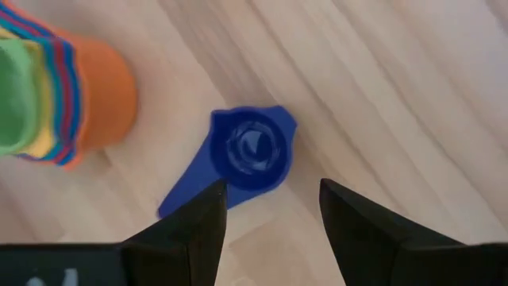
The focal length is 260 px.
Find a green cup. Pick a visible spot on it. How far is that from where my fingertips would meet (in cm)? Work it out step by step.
Where the fingertips would meet: at (276, 187), depth ≈ 10.9 cm
Green cup: at (20, 100), depth ≈ 13.3 cm
Ahead = object depth − fingertip depth = 13.3 − 10.9 = 2.4 cm
Right of the fingertips ≈ -13.1 cm
Down from the fingertips ≈ -4.1 cm
Straight-line distance = √(ahead² + right² + down²) = √(2.4² + (-13.1)² + (-4.1)²) = 13.9 cm
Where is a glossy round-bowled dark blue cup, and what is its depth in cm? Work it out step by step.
Pixel: (244, 155)
Opposite edges: (219, 110), (232, 206)
Apparent span = √((232 − 219)² + (206 − 110)²) = 97 px
True span ≈ 6.4 cm
Distance = focal length × true span ÷ apparent span = 260 × 6.4 ÷ 97 = 17.2 cm
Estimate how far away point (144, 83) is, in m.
0.19
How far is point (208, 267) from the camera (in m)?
0.08
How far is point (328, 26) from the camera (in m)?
0.15
